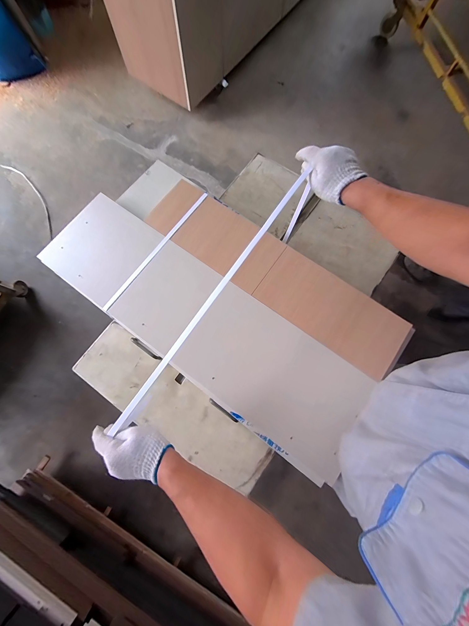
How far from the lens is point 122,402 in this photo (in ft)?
2.078

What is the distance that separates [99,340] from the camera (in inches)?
26.92

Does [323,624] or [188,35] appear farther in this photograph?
[188,35]

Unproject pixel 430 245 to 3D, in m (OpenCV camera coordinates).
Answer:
(0.316, -0.109, 0.393)

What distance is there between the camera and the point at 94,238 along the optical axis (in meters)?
0.671

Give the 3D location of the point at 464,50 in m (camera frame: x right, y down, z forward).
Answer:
(1.163, -1.326, 1.229)

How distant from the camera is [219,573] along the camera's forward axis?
317 millimetres

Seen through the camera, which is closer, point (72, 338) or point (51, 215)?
point (72, 338)

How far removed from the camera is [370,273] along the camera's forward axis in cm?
70.9

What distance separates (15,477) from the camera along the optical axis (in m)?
1.258

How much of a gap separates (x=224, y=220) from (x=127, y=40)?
1.581 meters

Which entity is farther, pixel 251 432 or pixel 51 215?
pixel 51 215

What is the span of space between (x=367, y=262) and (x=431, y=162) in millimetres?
1327

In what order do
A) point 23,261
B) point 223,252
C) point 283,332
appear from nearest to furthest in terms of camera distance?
point 283,332, point 223,252, point 23,261

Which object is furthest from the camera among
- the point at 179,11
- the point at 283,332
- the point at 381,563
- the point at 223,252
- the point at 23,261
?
the point at 23,261

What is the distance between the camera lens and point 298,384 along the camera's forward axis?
57.4cm

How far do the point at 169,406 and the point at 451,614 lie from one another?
0.578 m

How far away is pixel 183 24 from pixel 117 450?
1.846 metres

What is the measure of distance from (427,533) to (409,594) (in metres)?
0.044

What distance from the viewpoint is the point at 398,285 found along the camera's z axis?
1304 millimetres

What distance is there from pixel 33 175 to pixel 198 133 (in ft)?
3.606

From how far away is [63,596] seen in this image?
80.8 cm

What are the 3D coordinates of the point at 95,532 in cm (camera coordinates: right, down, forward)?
(-61.5, 97.0, 107.5)
